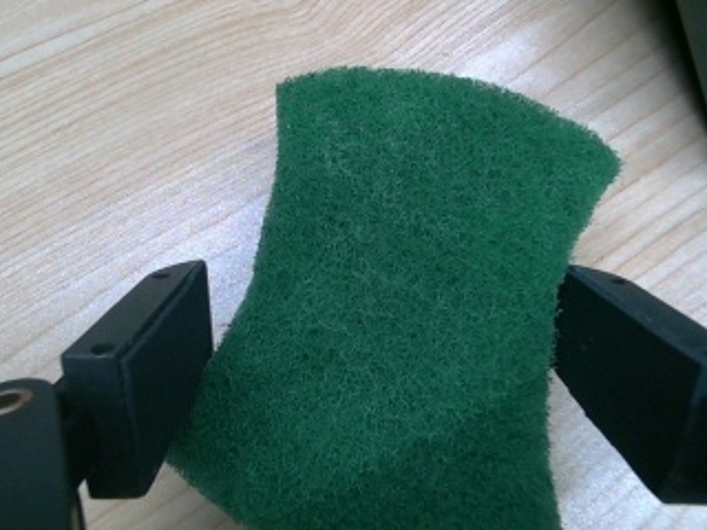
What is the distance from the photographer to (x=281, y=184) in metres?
0.101

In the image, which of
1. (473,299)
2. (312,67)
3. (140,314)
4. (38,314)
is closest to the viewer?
(140,314)

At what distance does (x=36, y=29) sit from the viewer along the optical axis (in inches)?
5.89

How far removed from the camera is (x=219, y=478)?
0.087 metres

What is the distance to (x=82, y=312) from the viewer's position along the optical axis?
0.123m

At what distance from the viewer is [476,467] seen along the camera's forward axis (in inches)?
3.30

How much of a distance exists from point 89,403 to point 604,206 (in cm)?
12.6

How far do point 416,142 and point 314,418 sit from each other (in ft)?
0.197

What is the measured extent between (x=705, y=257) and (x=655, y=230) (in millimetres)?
13

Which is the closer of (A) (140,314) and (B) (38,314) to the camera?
(A) (140,314)

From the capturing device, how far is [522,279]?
0.094 meters

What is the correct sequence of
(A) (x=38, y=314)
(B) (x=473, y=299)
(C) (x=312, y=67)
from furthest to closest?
(C) (x=312, y=67), (A) (x=38, y=314), (B) (x=473, y=299)

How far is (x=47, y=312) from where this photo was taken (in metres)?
0.123

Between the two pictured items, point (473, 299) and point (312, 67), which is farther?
point (312, 67)

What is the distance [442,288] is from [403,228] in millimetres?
14

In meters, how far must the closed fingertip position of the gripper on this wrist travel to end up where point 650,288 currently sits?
0.070

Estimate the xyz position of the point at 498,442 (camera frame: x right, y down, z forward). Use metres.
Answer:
(0.025, 0.031, 0.085)

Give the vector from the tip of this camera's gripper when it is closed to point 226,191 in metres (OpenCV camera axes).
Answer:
(-0.041, -0.028, 0.018)

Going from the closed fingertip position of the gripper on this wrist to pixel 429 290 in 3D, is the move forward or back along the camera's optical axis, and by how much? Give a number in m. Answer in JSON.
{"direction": "back", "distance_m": 0.021}

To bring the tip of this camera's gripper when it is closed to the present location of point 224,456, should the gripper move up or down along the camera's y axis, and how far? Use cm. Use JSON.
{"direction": "down", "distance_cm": 2.8}

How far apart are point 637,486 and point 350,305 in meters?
0.079

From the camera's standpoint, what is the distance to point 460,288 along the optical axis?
9.3 centimetres

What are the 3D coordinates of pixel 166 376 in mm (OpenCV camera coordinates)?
(-29, 17, 73)

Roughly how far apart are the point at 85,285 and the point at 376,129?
87mm

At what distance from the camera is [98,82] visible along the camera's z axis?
0.143m

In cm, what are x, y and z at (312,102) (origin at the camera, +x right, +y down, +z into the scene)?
(-0.9, -3.7, 10.8)

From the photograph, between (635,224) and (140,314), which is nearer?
(140,314)
